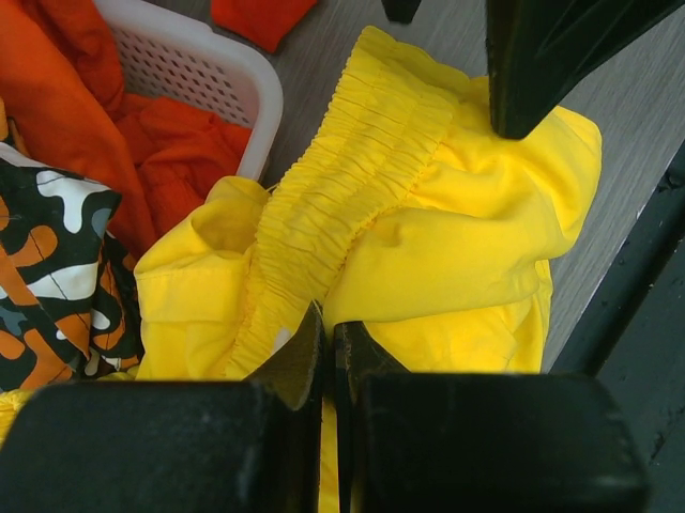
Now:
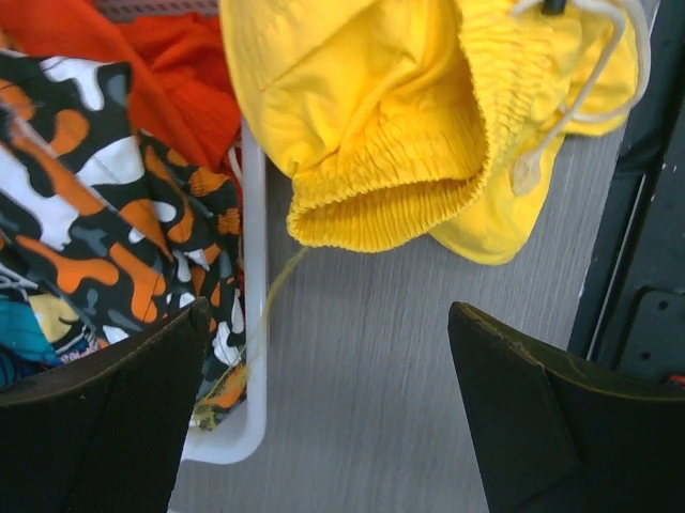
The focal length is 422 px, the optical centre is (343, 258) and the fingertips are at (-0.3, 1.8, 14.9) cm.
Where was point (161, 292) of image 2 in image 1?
[62, 384]
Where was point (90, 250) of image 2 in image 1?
[3, 324]
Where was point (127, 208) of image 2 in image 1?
[63, 321]
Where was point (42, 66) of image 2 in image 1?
[34, 180]
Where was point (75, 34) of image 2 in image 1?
[78, 131]
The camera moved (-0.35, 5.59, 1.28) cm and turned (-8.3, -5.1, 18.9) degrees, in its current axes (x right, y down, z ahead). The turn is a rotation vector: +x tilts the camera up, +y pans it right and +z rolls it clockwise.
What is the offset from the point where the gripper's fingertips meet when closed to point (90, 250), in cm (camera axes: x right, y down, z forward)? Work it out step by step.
Same point in image 1: (3, 324)
Lens distortion: small
With the camera's turn undone = (3, 324) rotated by (8.3, 5.1, -18.9) degrees = (95, 352)
Parallax in y = 352 - 250 = 102 px
Pixels from centre = 352 - 258 = 94 px
Depth = (focal length * move down - pixels from centre * move ahead) / parallax = (422 * 5.59 - 94 * 1.28) / 102 = (2358.98 - 120.32) / 102 = 2238.66 / 102 = 21.9 cm
Right of the camera ≈ -13.3 cm
Down from the camera ≈ -0.4 cm
Offset = (right, down, depth) - fingertips = (-13.3, -0.4, 21.9) - (-0.3, 1.8, 14.9) = (-13.0, -2.2, 7.0) cm
Between the fingers? no
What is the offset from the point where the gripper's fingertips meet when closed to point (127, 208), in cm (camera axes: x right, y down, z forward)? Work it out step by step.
Same point in image 1: (63, 321)
Lens distortion: small
With the camera's turn undone = (63, 321) rotated by (8.3, 5.1, -18.9) degrees = (142, 334)
Parallax in y = 334 - 208 = 126 px
Pixels from centre = 334 - 258 = 76 px
Depth = (focal length * move down - pixels from centre * move ahead) / parallax = (422 * 5.59 - 76 * 1.28) / 126 = (2358.98 - 97.28) / 126 = 2261.7 / 126 = 17.9 cm
Right of the camera = (x - centre x) * depth / focal length = (127 - 343) * 17.9 / 422 = -9.2 cm
Down from the camera = (y - centre y) * depth / focal length = (208 - 258) * 17.9 / 422 = -2.1 cm
Offset = (right, down, depth) - fingertips = (-9.2, -2.1, 17.9) - (-0.3, 1.8, 14.9) = (-8.9, -3.9, 3.0) cm
Between the fingers? no
